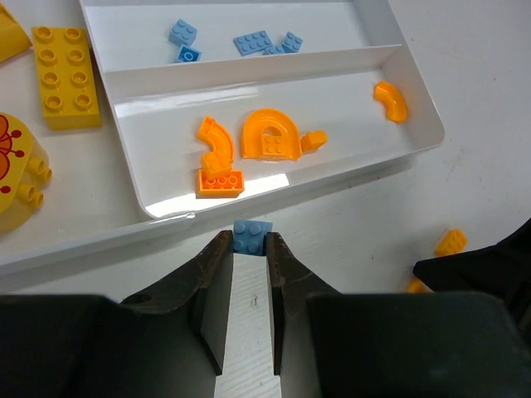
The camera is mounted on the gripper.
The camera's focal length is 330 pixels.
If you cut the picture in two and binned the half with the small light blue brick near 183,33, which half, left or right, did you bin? Left
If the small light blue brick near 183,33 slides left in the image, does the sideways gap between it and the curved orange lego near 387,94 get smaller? No
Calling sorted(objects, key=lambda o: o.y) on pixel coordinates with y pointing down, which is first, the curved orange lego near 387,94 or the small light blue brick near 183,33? The small light blue brick
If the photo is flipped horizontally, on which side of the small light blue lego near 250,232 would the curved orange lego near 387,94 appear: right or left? Left
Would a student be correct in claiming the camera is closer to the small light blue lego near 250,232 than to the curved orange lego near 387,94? Yes
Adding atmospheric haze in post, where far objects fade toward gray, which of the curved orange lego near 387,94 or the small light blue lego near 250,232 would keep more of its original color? The small light blue lego
